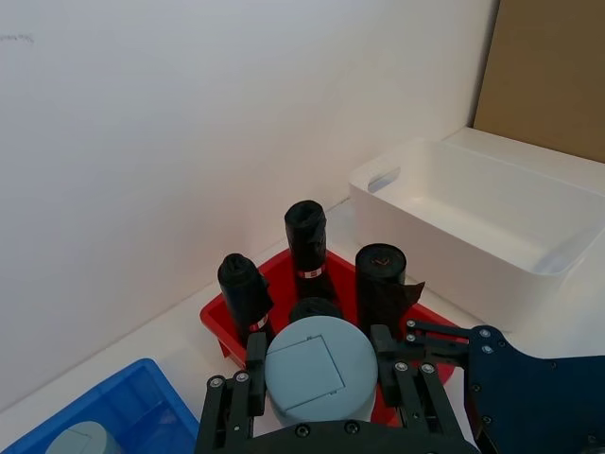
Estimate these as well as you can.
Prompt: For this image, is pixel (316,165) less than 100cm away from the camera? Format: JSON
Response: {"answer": true}

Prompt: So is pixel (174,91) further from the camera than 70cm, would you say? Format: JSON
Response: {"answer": false}

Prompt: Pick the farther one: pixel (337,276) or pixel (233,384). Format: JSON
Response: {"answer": "pixel (337,276)"}

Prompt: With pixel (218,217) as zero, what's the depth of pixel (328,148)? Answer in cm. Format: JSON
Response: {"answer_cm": 9.5}

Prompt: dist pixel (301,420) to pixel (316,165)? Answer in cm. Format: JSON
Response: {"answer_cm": 48.9}

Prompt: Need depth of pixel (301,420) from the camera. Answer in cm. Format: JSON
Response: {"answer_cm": 15.6}

